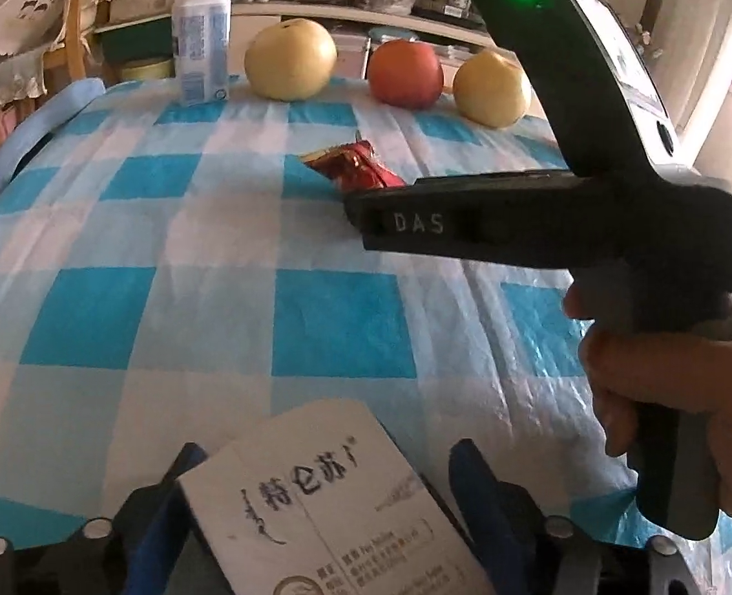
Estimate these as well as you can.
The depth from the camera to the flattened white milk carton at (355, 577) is 7.4 cm.
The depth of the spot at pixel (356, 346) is 15.3 cm.
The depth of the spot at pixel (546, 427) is 14.3 cm.
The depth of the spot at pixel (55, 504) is 8.5 cm.
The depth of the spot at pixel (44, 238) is 16.3 cm.
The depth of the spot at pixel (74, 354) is 12.4 cm.
